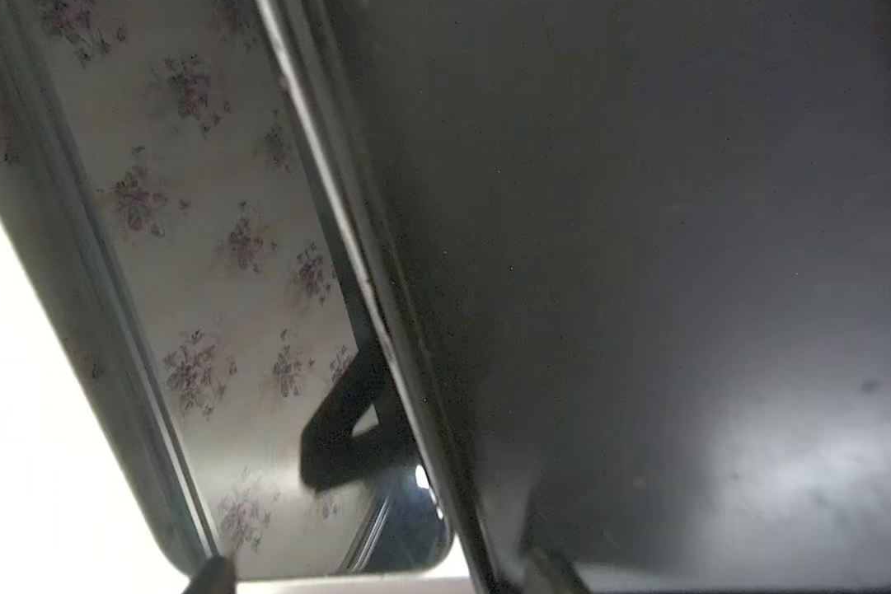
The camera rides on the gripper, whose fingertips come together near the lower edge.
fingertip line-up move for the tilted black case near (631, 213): right by 36 mm, up by 59 mm
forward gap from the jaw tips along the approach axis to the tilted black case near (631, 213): 12 mm
